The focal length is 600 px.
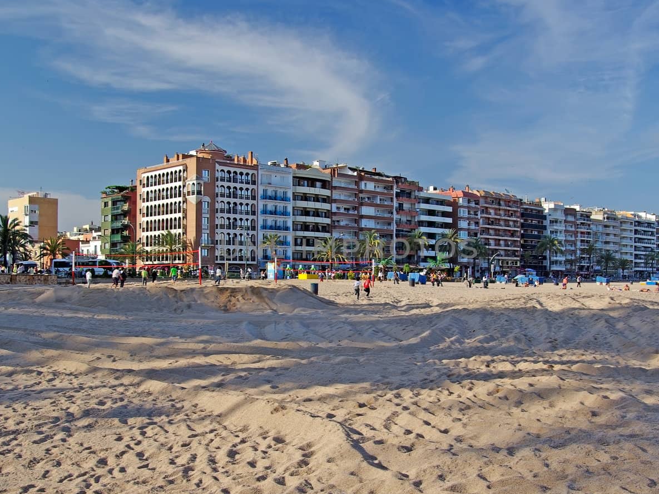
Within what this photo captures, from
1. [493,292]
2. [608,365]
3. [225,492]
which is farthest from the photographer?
[493,292]

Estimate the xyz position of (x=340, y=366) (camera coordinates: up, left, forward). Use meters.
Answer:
(-2.54, -0.23, 12.68)

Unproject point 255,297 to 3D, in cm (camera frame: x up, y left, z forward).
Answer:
(-249, 366, 2970)

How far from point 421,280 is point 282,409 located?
195ft

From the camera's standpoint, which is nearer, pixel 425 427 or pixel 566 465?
pixel 566 465

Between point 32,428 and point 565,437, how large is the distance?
7036 millimetres

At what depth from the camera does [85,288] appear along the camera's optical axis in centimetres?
3386

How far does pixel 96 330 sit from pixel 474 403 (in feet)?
42.7

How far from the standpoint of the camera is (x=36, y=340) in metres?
15.7

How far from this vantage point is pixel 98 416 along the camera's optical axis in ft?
28.7

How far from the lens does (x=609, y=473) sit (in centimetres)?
634

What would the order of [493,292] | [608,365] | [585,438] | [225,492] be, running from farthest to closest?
[493,292]
[608,365]
[585,438]
[225,492]

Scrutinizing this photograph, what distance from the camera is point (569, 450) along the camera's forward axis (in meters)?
7.06

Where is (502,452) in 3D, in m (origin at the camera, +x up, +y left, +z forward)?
(-2.43, -2.04, 6.99)

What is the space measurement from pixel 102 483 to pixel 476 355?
1046cm

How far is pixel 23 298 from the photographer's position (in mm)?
29300

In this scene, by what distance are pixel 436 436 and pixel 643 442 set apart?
263 centimetres

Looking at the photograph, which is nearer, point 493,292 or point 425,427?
point 425,427

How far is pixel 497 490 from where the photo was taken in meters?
5.82

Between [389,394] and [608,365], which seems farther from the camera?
[608,365]

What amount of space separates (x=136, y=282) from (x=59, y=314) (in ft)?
112

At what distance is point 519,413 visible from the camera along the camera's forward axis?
348 inches

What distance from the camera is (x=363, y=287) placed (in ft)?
151
